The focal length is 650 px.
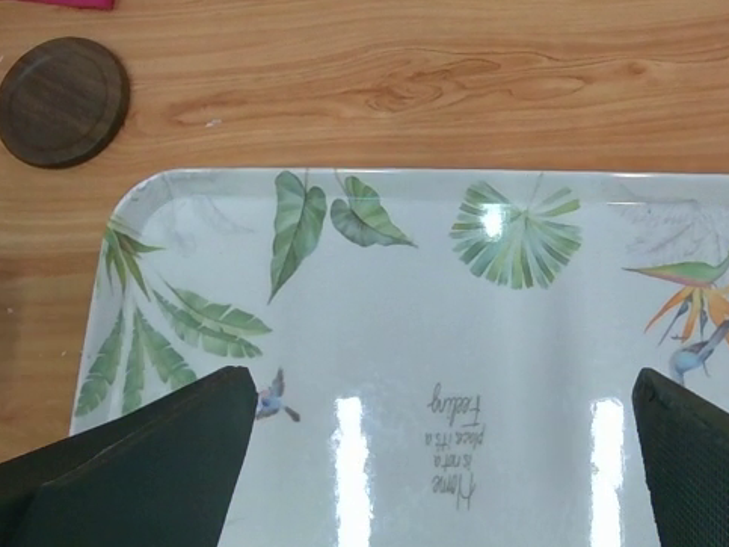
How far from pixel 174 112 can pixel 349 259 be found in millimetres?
156

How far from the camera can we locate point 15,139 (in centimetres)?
45.2

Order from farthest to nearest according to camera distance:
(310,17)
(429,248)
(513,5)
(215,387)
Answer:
(310,17) > (513,5) > (429,248) > (215,387)

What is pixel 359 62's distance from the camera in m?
0.410

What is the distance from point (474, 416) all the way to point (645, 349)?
96 mm

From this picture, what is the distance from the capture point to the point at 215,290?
394 mm

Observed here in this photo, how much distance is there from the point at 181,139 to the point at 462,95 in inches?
6.99

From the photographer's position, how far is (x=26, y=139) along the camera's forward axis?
0.450 meters

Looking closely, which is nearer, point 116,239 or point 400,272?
point 400,272

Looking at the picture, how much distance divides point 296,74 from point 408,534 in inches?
11.02

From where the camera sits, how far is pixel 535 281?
1.127 feet

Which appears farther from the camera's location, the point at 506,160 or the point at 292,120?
the point at 292,120

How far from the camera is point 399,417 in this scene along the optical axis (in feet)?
1.134

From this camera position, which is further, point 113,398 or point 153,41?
point 153,41

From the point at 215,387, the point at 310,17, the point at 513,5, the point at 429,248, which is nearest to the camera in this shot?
the point at 215,387

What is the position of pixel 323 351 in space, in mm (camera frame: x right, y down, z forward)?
(-21, 43, 366)

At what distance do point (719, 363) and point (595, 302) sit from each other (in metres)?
0.070

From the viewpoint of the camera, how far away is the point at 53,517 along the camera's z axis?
0.277ft

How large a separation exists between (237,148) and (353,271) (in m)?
0.113

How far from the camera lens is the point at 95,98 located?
0.445m

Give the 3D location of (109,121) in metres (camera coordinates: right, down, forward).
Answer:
(-0.157, -0.095, 0.438)

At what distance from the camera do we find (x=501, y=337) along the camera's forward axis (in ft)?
1.118

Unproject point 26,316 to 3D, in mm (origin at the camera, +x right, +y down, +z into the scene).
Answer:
(-203, 27, 428)
